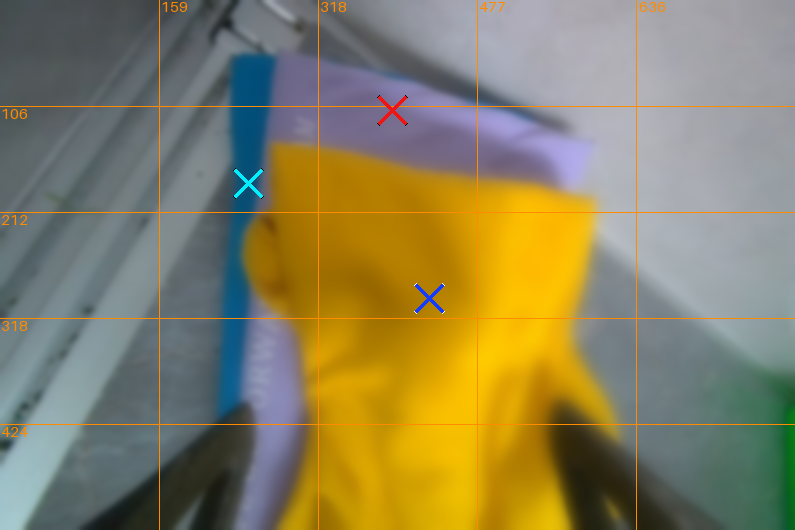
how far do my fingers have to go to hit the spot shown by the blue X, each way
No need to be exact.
right: 1 centimetre, up: 2 centimetres and forward: 4 centimetres
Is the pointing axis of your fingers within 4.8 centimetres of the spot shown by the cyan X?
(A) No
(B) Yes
A
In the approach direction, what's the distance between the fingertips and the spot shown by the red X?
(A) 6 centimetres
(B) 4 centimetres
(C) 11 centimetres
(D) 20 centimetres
C
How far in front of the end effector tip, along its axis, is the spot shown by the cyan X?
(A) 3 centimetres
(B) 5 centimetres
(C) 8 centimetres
C
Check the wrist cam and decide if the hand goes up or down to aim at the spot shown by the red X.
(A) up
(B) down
A
